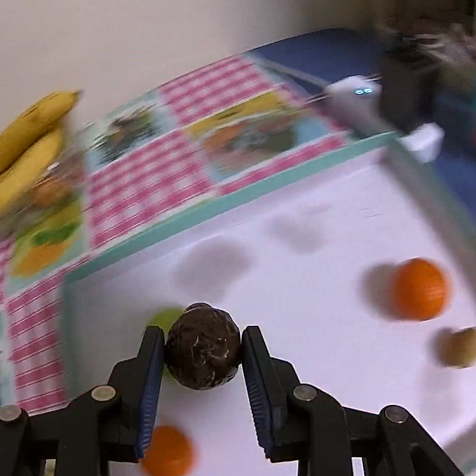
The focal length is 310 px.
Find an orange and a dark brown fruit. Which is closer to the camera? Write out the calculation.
Orange: pixel (421, 288), depth ≈ 14.2 cm
Dark brown fruit: pixel (202, 347), depth ≈ 11.1 cm
Compare the depths: 11.1 < 14.2
Answer: dark brown fruit
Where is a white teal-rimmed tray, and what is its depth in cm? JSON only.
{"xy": [297, 253], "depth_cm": 20.9}
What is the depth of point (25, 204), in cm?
30.5
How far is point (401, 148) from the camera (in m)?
0.19
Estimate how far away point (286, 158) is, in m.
0.25
